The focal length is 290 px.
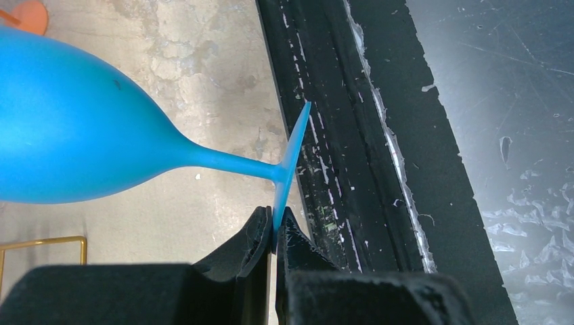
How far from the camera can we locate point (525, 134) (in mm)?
221

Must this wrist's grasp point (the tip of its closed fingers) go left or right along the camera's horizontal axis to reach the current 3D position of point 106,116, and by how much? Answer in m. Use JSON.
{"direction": "left", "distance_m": 0.073}

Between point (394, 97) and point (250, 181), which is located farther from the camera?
point (250, 181)

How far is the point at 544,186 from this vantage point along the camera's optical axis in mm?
213

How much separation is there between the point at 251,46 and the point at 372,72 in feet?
0.42

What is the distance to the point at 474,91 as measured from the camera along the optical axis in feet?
0.77

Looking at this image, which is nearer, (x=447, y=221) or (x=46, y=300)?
(x=46, y=300)

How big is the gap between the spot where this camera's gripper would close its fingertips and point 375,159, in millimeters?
130

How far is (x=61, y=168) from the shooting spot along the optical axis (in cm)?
12.1

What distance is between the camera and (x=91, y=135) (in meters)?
0.12

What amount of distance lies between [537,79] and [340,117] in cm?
15.4

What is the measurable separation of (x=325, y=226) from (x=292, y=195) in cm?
4.1

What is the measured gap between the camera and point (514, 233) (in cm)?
21.3

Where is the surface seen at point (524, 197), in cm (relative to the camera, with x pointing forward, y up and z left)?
(21.5, -2.4, -17.5)

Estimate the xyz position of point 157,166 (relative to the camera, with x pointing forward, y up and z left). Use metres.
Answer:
(0.139, -0.001, 0.064)

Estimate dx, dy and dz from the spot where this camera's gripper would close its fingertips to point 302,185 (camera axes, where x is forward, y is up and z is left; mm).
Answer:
(116, 6, -18)

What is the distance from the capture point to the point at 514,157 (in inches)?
8.68

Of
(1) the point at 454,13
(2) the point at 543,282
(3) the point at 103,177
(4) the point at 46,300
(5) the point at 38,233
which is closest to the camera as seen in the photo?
(4) the point at 46,300

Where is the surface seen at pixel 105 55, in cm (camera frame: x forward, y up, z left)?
(34.3, 13.1, 22.2)

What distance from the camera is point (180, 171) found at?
296 millimetres

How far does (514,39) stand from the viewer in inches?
9.15

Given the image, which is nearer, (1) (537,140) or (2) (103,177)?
(2) (103,177)

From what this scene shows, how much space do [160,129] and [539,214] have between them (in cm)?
26.2

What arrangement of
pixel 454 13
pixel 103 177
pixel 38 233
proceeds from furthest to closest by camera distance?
pixel 38 233 > pixel 454 13 > pixel 103 177

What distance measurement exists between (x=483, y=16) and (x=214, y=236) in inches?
12.02

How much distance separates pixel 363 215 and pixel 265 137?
0.376 feet

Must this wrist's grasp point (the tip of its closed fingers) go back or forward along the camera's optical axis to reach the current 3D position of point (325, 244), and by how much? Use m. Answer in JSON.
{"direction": "forward", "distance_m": 0.103}
